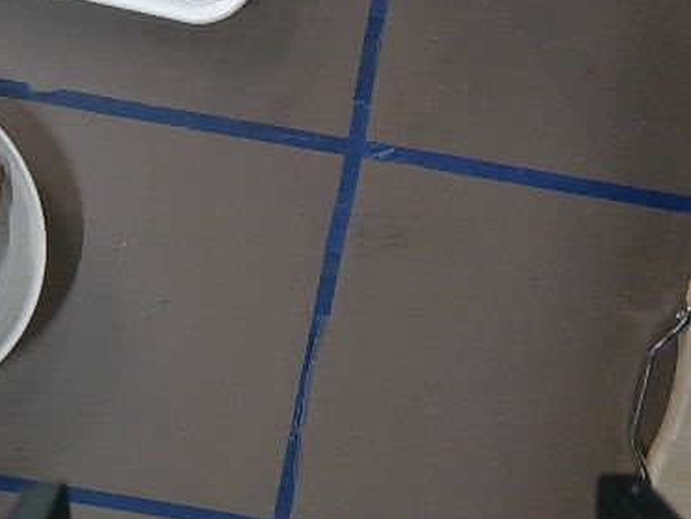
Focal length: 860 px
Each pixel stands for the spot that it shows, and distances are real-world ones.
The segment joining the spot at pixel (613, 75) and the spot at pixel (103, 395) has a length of 354 mm.
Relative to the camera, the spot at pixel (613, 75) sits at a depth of 504 mm.
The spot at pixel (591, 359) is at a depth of 538 mm.
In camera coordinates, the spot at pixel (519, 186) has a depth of 513 mm.
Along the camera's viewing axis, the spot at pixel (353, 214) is 508 mm out.
